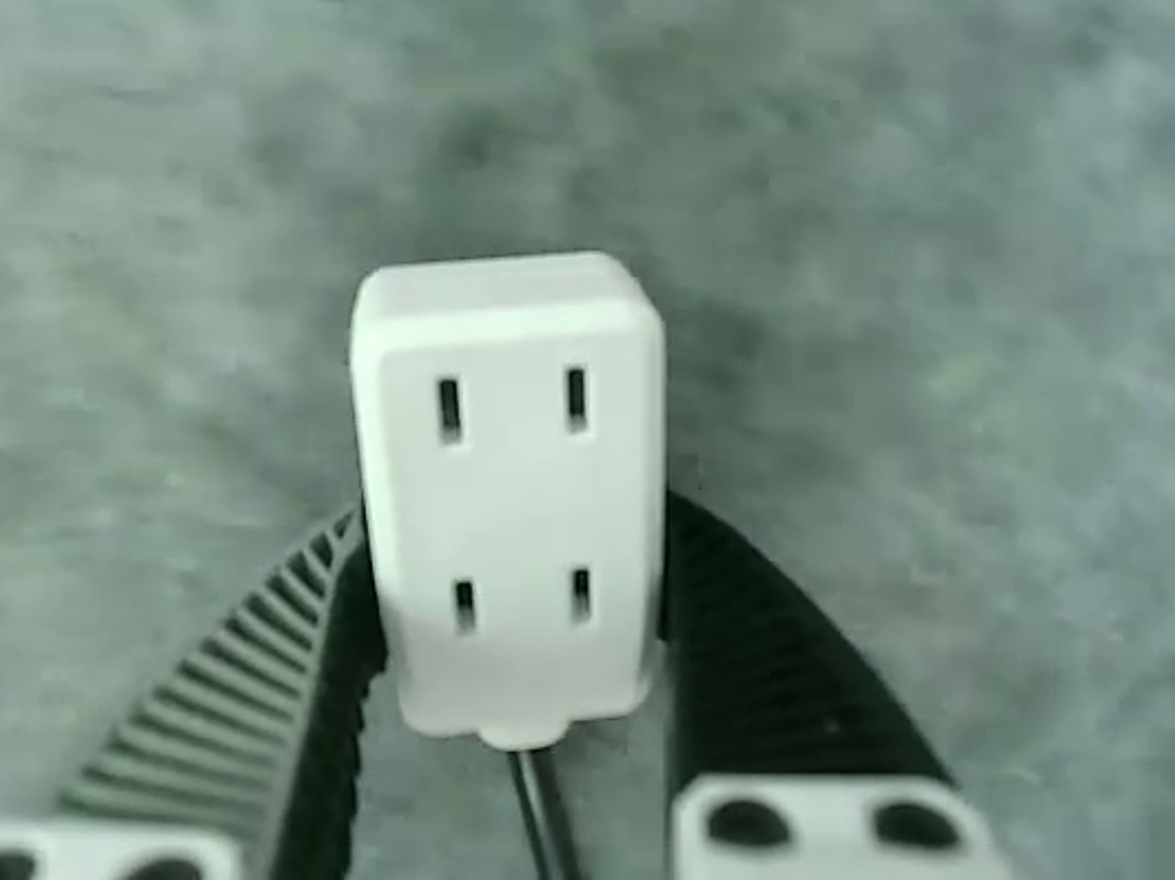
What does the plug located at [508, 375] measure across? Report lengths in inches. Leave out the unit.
1.2
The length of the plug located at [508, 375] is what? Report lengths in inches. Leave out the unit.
2.1
